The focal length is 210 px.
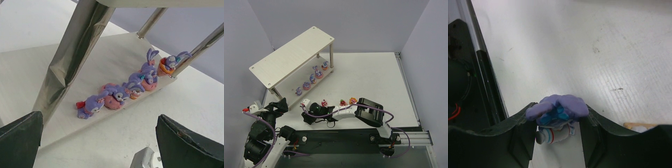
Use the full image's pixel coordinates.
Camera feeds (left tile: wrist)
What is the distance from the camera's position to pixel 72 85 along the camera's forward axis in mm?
426

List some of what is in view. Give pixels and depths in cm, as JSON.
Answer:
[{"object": "metal shelf leg", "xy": [70, 54], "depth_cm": 16.8}]

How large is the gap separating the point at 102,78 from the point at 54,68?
11.53 inches

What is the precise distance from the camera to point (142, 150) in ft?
0.910

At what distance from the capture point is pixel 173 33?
31.91 inches

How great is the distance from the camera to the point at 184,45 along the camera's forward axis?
2.757 ft

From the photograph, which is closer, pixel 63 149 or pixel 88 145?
pixel 63 149

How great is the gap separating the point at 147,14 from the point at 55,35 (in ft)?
1.152

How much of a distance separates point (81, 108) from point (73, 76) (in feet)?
0.665

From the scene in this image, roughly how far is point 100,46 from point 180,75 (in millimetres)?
388

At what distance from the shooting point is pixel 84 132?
45.0 cm

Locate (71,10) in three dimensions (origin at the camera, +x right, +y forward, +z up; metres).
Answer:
(-0.133, 0.693, 0.241)

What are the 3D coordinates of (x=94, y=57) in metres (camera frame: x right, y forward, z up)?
(-0.041, 0.510, 0.063)

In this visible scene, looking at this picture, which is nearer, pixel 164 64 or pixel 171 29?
pixel 164 64

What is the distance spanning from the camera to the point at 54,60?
0.604 ft

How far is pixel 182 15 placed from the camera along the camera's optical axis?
75.4 centimetres

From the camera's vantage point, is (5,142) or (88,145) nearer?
(5,142)

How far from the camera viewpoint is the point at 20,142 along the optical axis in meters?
0.109
